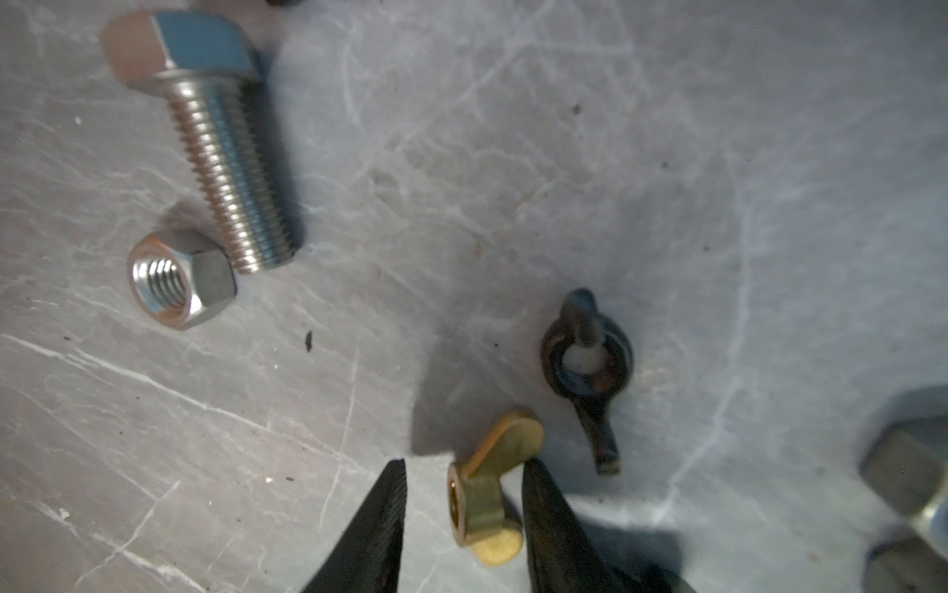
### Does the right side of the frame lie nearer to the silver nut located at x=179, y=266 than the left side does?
No.

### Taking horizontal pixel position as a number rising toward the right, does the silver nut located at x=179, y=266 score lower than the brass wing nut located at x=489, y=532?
Yes.

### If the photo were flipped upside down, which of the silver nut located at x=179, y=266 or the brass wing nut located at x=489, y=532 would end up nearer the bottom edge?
The silver nut.

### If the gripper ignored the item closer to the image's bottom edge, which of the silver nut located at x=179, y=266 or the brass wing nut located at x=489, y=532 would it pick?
The silver nut.

